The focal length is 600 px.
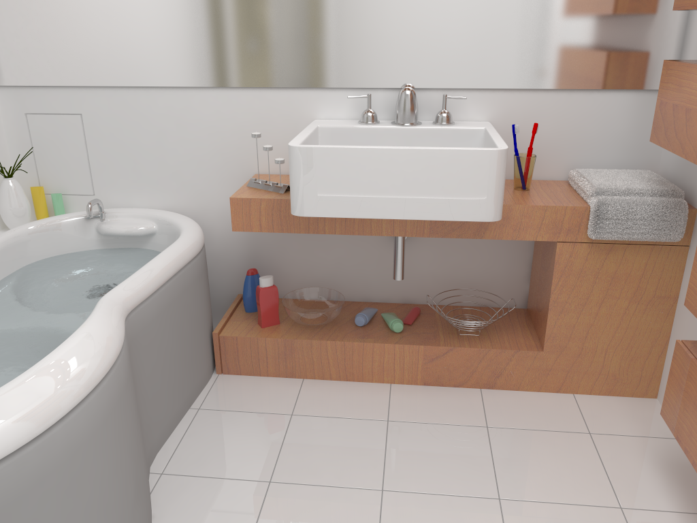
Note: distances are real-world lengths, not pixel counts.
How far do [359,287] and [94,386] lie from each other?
1.44 metres

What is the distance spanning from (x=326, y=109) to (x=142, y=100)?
2.37ft

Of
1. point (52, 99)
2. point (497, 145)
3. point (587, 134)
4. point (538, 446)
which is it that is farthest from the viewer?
point (52, 99)

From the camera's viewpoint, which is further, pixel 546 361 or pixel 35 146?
pixel 35 146

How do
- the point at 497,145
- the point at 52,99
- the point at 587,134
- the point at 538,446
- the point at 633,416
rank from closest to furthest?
the point at 497,145 → the point at 538,446 → the point at 633,416 → the point at 587,134 → the point at 52,99

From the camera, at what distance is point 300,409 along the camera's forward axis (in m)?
2.12

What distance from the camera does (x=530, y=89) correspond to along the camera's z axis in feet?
7.15

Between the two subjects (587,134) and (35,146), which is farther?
(35,146)

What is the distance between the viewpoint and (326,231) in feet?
6.82

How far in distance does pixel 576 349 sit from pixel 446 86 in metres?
1.05

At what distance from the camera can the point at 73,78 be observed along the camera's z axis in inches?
92.0

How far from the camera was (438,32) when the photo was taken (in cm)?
214

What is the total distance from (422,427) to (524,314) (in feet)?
2.30

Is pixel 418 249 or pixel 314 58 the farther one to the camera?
pixel 418 249

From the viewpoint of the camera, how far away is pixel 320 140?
2.19 m

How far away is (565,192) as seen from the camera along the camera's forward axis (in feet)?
6.95

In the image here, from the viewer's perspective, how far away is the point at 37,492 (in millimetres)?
1082

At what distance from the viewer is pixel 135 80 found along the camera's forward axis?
7.59ft

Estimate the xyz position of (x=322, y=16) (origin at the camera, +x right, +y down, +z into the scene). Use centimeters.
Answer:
(-9, -88, 216)

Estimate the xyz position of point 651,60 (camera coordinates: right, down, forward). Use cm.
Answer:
(105, -70, 209)

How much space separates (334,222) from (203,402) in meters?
0.80

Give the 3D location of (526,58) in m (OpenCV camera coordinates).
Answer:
(0.63, -0.72, 2.14)

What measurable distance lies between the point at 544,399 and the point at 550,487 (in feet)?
1.51
